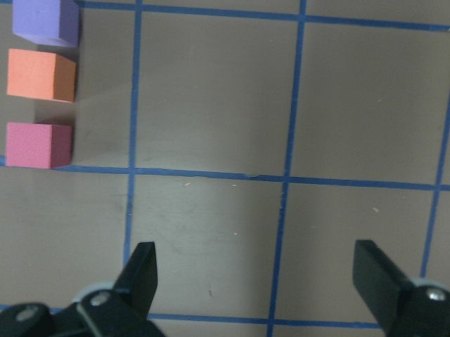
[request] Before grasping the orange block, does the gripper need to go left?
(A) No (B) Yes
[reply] B
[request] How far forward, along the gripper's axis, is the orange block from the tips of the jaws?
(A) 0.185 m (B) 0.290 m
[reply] B
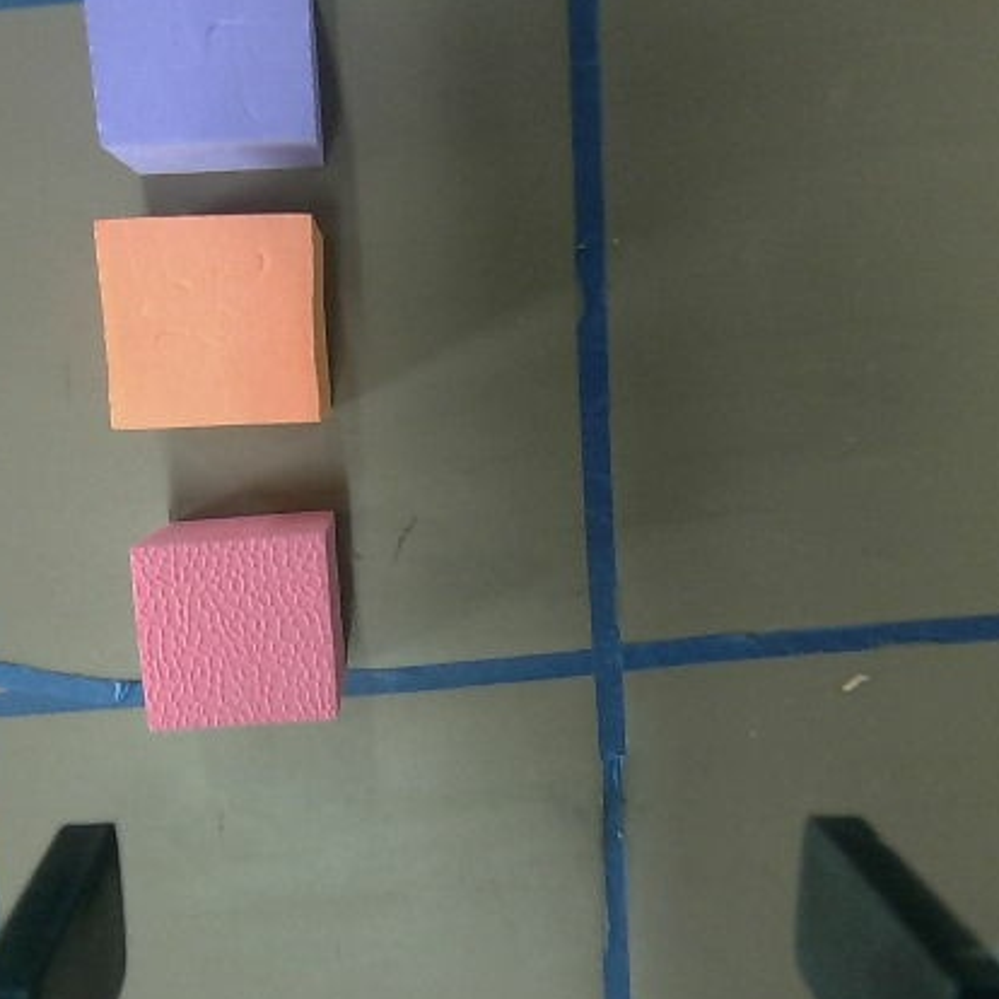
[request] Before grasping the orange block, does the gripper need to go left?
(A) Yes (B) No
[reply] A
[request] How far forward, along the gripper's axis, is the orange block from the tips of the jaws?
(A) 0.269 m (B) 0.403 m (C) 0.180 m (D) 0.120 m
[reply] C
